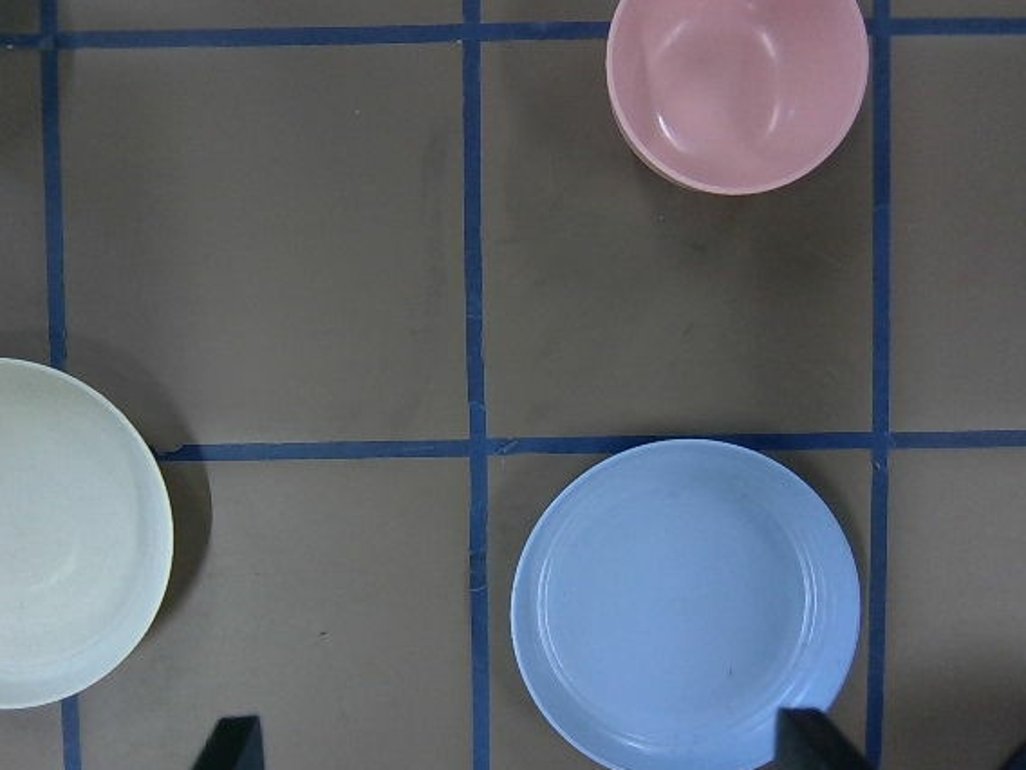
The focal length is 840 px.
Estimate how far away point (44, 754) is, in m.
0.504
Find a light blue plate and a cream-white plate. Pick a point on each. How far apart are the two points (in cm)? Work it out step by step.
Light blue plate: pixel (687, 608), depth ≈ 49.8 cm
Cream-white plate: pixel (15, 530), depth ≈ 49.2 cm
Offset across the image ≈ 40.0 cm
Depth offset = 49.8 - 49.2 = 0.6 cm
Distance = √(offset across the image² + depth offset²) = √(40.0² + 0.6²) = 40.0 cm
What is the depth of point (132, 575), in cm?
48.9
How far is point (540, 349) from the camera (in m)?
0.494
